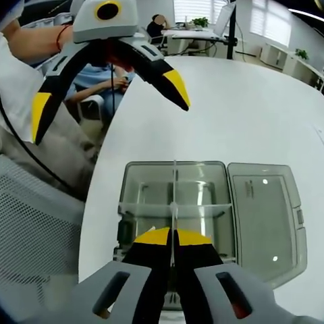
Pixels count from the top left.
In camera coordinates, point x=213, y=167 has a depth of 15.8 centimetres.
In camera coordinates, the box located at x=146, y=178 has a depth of 18.4 centimetres.
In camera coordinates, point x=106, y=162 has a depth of 23.3 centimetres.
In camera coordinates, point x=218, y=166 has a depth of 15.5 centimetres.
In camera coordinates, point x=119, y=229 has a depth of 13.2 centimetres.
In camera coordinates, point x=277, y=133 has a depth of 23.0 centimetres.
